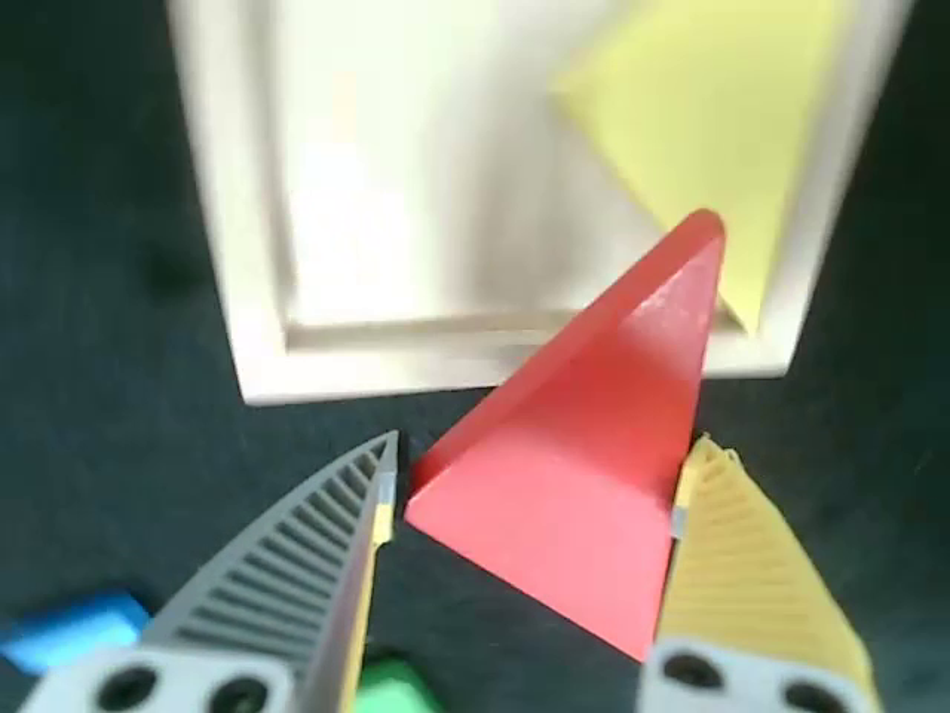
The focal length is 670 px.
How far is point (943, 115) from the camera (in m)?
0.149
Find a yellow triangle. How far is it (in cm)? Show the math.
Position in the image: (713, 104)
Endpoints: (555, 90), (802, 167)
Size in pixels = sqrt((802 - 555)**2 + (167 - 90)**2) = 259 px
True size ~ 5.8 cm
Depth = focal length * true size / size in pixels = 670 * 5.8 / 259 = 15.0 cm
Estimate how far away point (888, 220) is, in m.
0.158
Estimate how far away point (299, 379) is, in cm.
16.1
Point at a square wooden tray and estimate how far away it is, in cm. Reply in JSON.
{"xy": [247, 268], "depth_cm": 14.9}
